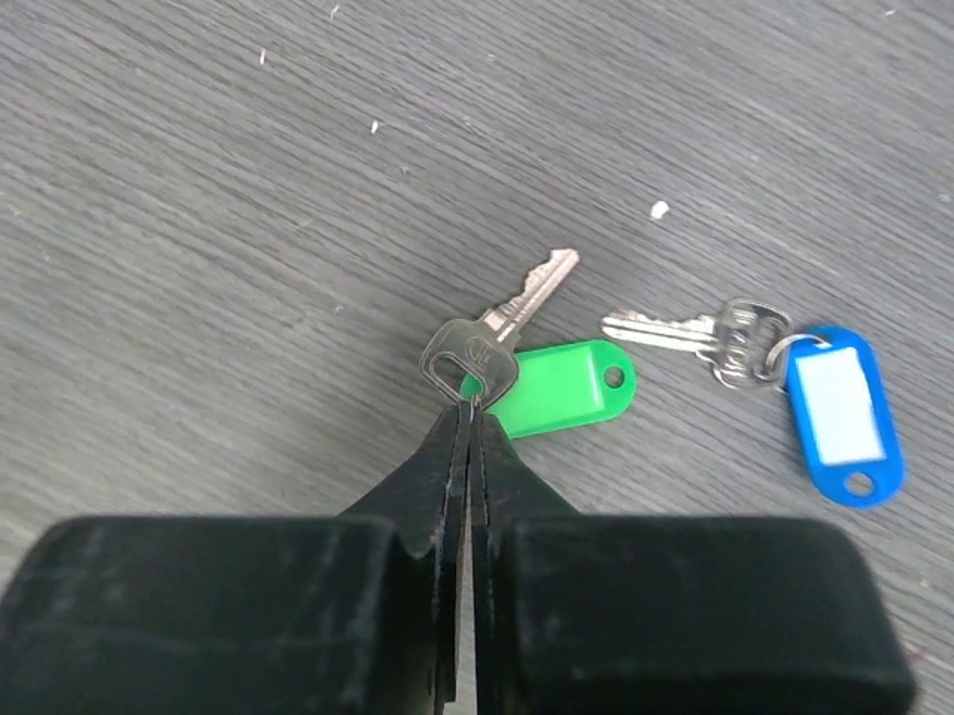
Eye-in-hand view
Split the photo with one vertical cut so the blue tag located at (836,391) and the green plastic tag located at (582,383) land in different parts: is the green plastic tag located at (582,383) in the right or left part? left
Viewing this image upside down (turned, not mirrored), which side of the blue tag located at (836,391) is the green plastic tag located at (582,383) on, right or left? right
